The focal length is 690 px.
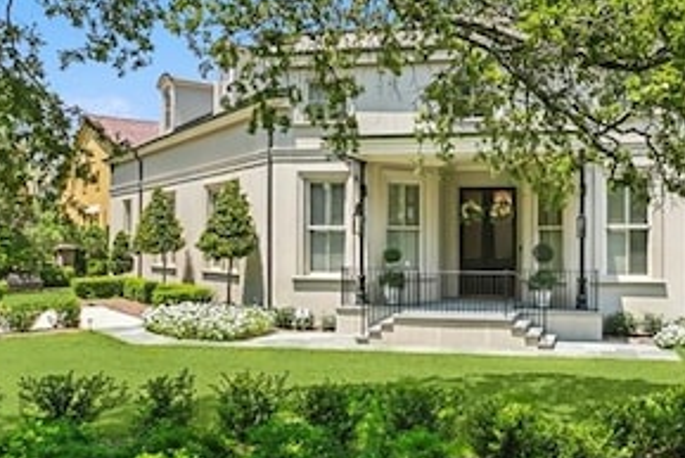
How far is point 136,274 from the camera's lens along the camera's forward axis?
26.5 metres

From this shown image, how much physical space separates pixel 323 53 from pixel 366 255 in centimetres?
874

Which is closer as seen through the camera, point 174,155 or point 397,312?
point 397,312

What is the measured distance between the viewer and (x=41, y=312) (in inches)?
726

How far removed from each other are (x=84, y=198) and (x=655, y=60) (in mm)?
30161

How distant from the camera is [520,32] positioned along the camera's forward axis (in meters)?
6.63

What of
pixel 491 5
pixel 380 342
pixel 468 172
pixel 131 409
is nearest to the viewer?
pixel 491 5

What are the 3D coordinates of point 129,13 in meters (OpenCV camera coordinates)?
(-2.03, -2.14, 7.31)

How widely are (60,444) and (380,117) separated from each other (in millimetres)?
10995

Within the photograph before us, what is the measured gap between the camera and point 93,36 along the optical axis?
24.0ft

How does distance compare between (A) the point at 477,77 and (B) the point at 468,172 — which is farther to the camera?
(B) the point at 468,172

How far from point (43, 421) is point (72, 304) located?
11.8 meters

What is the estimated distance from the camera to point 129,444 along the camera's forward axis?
20.0ft

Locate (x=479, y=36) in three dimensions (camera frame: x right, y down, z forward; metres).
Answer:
(1.51, -2.06, 7.23)

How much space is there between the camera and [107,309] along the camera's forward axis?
867 inches

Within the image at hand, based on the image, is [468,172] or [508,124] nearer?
[508,124]

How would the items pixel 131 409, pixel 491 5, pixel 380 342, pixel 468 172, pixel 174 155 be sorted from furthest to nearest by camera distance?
pixel 174 155
pixel 468 172
pixel 380 342
pixel 131 409
pixel 491 5

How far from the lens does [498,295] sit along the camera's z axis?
55.4 feet

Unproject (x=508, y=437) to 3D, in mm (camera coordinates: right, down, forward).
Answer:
(1335, 1648, 5277)

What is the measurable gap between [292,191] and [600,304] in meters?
7.67

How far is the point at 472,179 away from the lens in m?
17.1

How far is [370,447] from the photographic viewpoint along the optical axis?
5594mm

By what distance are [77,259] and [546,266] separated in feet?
76.6
